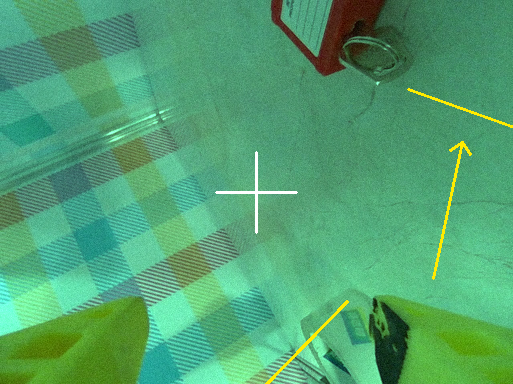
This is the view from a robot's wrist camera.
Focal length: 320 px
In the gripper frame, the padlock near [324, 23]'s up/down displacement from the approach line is 78 mm up.
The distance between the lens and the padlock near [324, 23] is 122 mm.
